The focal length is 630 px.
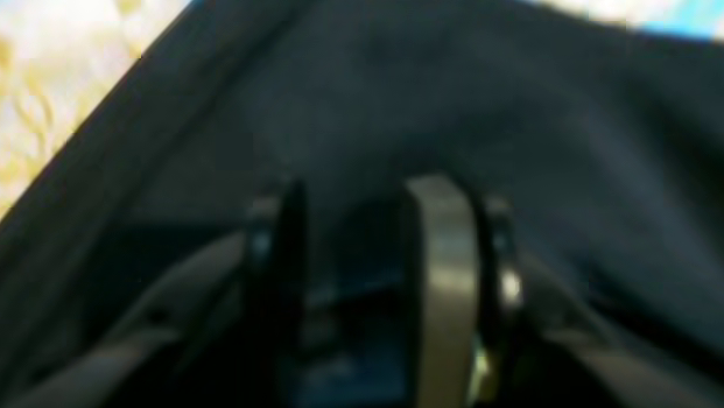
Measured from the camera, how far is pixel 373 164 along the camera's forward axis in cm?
15.2

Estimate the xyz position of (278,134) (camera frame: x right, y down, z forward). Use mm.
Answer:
(-20, -16, 153)

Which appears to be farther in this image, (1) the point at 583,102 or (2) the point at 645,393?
(1) the point at 583,102

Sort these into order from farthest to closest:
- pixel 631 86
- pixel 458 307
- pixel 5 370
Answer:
pixel 631 86 → pixel 5 370 → pixel 458 307

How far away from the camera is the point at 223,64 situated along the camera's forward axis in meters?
0.154

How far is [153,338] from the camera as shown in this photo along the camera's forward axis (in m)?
0.080

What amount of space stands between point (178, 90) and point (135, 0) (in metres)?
0.031

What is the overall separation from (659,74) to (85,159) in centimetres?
14.2

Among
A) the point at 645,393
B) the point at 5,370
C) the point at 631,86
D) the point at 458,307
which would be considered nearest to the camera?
the point at 645,393

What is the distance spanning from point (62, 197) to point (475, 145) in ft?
0.317

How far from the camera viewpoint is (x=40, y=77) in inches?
6.27

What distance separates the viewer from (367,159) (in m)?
0.152

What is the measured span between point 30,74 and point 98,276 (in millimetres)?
56

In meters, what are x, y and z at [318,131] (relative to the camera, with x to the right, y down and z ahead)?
(-0.010, -0.017, 0.154)

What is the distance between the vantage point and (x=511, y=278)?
0.293 ft

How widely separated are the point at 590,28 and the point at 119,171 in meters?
0.123

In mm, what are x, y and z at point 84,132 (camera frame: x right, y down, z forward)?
(-65, -17, 153)

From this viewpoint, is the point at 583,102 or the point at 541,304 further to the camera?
the point at 583,102

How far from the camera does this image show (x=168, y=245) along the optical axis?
0.144 meters

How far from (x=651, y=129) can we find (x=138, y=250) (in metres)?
0.127

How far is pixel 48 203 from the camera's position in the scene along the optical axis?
147 mm

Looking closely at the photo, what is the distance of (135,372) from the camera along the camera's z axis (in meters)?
0.074

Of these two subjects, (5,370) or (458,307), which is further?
(5,370)
